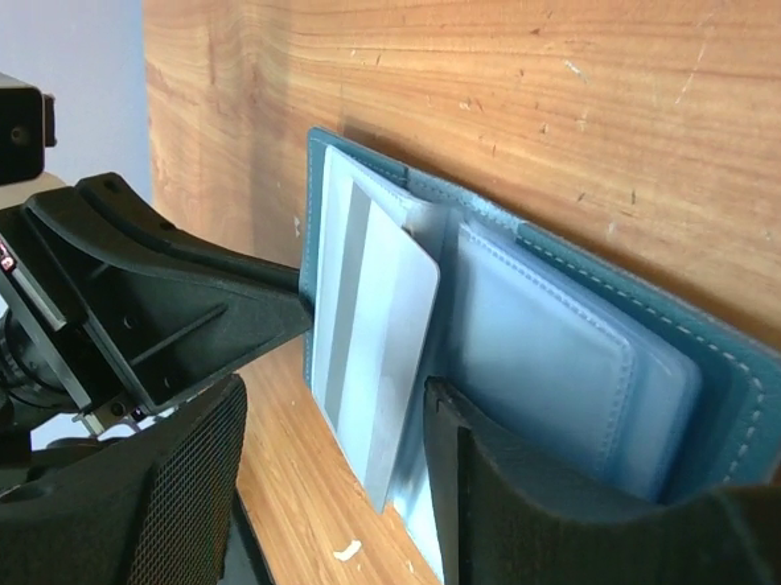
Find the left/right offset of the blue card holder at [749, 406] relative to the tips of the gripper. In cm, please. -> Right: 6.0 cm.
